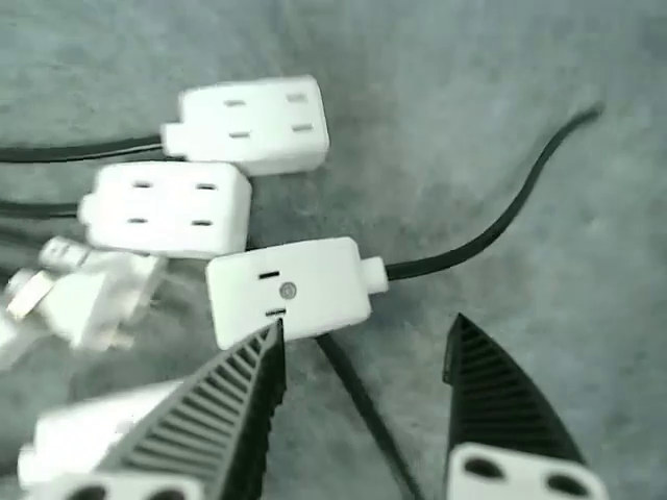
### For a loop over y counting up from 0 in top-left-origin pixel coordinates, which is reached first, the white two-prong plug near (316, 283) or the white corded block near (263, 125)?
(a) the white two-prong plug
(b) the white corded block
b

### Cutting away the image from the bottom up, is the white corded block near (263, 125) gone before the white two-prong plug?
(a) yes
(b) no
b

